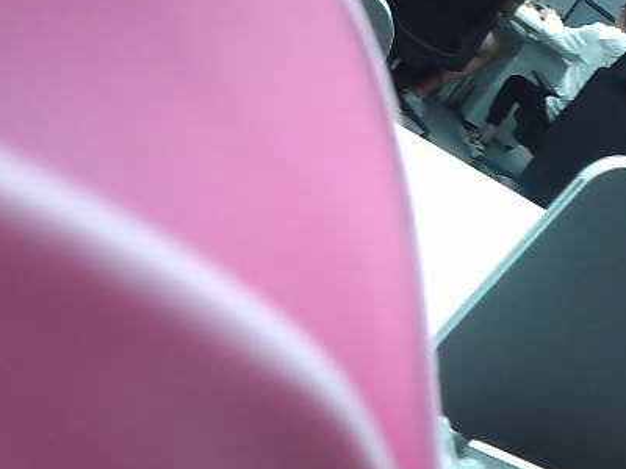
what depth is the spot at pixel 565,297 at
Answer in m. 0.59 m
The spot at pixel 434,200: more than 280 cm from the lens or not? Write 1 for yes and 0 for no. 0
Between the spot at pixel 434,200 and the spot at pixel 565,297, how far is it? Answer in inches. 21 in
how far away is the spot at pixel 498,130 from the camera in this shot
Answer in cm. 336 cm
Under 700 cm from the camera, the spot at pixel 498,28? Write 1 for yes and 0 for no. 1
